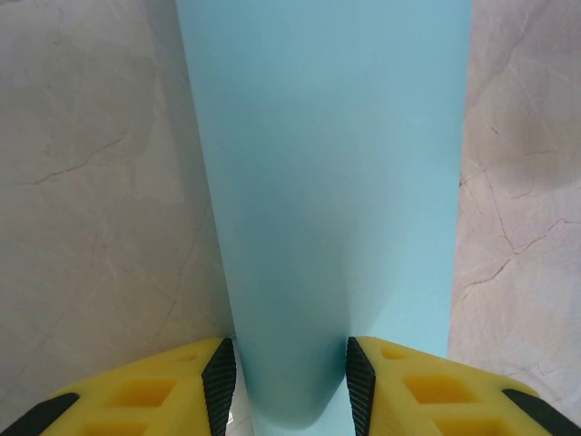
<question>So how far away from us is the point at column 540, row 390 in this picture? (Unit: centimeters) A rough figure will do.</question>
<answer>Approximately 21 cm.</answer>
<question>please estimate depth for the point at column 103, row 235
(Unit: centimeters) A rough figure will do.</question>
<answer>Approximately 7 cm.</answer>
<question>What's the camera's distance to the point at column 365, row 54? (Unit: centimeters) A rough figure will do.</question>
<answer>Approximately 9 cm.</answer>
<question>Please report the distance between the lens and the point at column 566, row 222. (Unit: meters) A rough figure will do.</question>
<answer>Approximately 0.17 m.</answer>
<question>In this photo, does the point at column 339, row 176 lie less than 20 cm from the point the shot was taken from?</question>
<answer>Yes.</answer>
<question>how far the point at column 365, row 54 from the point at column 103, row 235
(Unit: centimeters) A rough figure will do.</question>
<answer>Approximately 7 cm.</answer>
